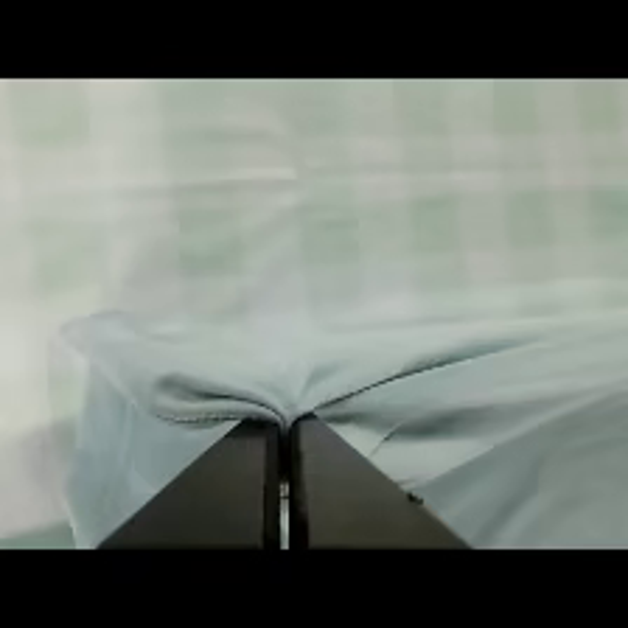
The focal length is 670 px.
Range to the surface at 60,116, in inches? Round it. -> About 14 in
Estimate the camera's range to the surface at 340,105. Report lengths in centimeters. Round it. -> About 42 cm
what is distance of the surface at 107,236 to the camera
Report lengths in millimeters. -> About 367 mm
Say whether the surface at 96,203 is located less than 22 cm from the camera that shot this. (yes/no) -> No
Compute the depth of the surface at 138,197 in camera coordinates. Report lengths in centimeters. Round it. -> About 37 cm
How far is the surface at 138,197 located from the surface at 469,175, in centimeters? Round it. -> About 22 cm
